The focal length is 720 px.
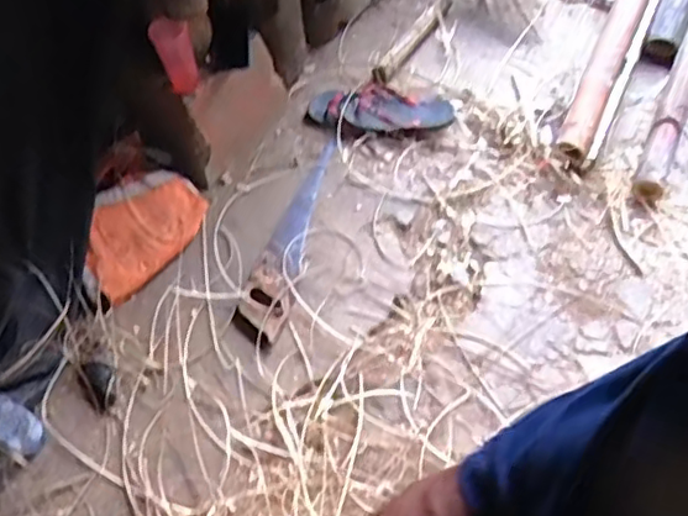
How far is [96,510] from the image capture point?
1.31m

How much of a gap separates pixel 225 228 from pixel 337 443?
52.2 centimetres

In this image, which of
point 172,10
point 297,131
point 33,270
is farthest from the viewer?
point 297,131

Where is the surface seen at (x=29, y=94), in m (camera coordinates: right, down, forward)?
(-0.639, -0.332, 1.453)

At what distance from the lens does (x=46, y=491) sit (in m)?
1.33

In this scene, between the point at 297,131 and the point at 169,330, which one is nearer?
the point at 169,330

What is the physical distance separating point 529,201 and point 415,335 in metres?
0.41

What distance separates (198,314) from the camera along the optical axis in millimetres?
1480

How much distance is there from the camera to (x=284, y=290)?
58.67 inches

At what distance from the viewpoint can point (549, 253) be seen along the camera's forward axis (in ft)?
5.12

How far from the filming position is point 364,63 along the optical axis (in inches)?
71.45

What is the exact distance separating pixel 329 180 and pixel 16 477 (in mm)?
860

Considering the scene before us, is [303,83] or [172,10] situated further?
[303,83]

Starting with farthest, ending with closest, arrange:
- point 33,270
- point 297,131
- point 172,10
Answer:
1. point 297,131
2. point 33,270
3. point 172,10

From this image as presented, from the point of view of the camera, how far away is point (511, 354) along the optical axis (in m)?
1.44

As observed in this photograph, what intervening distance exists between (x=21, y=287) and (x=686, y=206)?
1.40m

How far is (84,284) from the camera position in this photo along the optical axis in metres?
1.47

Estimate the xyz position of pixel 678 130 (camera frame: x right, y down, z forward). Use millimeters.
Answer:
(738, -283, 1608)

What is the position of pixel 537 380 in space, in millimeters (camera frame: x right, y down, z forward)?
(376, 238, 1415)

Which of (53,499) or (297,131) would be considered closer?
(53,499)

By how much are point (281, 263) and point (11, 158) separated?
580 mm

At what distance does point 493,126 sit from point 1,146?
3.521 feet

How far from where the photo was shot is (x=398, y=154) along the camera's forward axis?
64.74 inches
